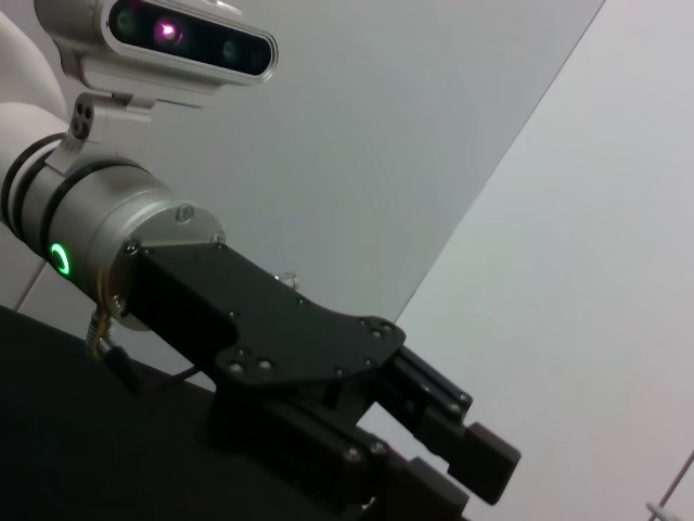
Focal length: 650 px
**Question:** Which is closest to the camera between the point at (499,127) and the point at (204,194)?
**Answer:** The point at (204,194) is closest.

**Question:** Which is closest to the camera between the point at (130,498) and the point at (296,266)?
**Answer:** The point at (130,498) is closest.

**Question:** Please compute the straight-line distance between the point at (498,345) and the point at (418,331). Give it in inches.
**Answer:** I get 4.8 inches.

